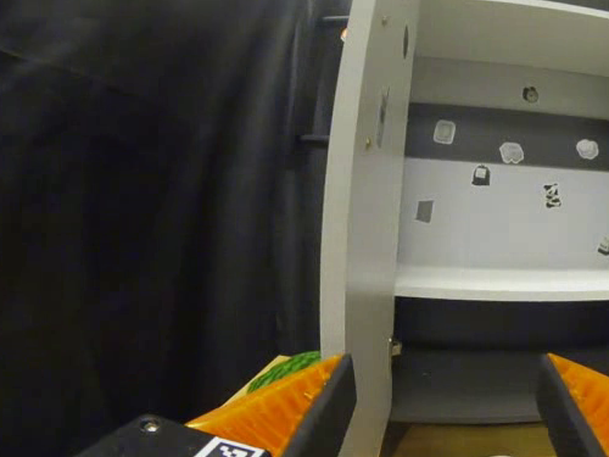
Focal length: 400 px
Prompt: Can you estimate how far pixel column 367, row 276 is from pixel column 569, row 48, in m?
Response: 0.588

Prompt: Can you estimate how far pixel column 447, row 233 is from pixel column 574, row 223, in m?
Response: 0.250

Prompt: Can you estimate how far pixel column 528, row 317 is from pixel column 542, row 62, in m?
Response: 0.573

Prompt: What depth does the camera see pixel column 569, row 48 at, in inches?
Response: 18.6

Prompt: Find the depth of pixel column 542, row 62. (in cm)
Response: 56.4

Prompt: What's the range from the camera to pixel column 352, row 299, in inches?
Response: 8.4

